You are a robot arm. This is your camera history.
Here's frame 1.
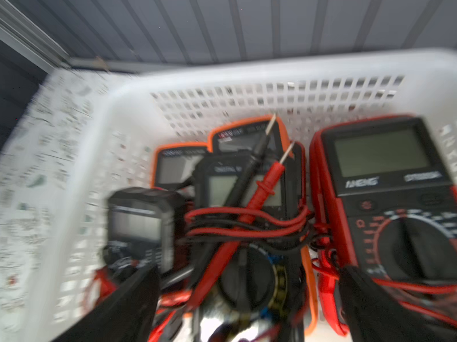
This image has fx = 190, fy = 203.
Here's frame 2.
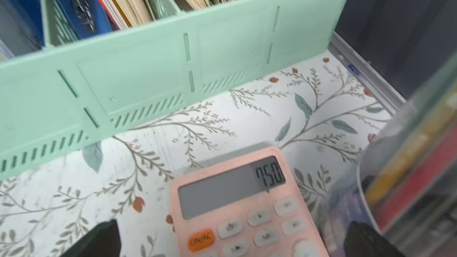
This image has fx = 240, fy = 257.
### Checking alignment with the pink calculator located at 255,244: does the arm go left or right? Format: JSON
{"answer": "right"}

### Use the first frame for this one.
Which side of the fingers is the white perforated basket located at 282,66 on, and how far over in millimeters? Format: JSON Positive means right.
{"right_mm": 27}

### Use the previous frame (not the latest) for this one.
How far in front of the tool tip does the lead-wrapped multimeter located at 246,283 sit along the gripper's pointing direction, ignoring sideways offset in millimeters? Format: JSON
{"answer_mm": 28}

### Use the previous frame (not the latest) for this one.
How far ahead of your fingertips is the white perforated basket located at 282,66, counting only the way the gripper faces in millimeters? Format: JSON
{"answer_mm": 144}

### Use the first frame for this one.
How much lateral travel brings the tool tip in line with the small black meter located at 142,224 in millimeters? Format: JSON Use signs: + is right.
{"right_mm": -86}

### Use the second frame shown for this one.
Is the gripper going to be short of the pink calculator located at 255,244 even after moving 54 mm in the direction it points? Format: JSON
{"answer": false}

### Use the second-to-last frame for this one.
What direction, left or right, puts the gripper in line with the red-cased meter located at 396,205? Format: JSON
{"answer": "right"}

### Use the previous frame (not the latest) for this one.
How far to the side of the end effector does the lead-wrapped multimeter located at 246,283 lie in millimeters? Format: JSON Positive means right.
{"right_mm": -5}

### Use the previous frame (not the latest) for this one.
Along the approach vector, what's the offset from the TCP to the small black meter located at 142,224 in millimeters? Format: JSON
{"answer_mm": 53}

